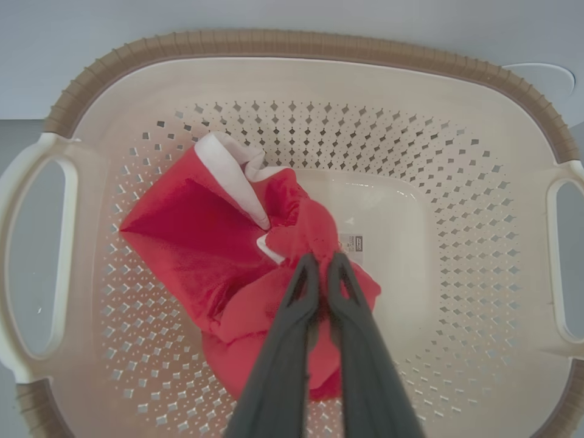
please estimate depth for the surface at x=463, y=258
19.7 cm
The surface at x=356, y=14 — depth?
17.2 cm
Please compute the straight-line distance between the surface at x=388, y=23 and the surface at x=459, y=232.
14.6 cm
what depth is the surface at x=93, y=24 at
18.3 cm
